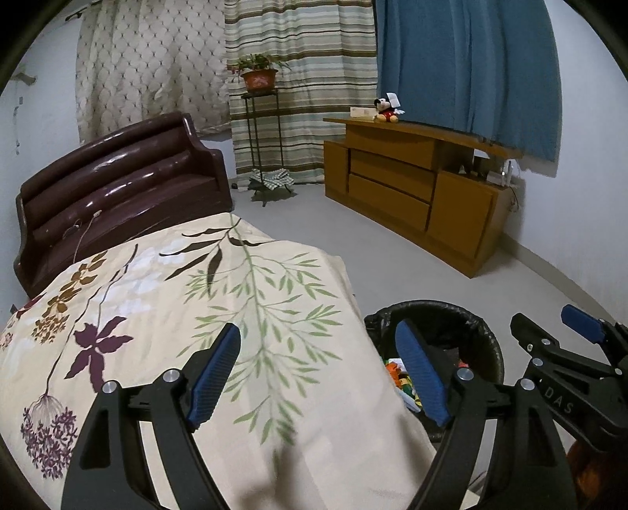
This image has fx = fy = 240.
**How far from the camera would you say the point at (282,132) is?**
191 cm.

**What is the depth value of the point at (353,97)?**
173 cm.

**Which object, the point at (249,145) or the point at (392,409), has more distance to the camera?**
The point at (249,145).

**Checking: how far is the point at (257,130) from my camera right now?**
184 cm.

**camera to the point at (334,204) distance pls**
188 cm.

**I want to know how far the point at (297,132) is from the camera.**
195 cm.

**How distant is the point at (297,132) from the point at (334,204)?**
80 cm.

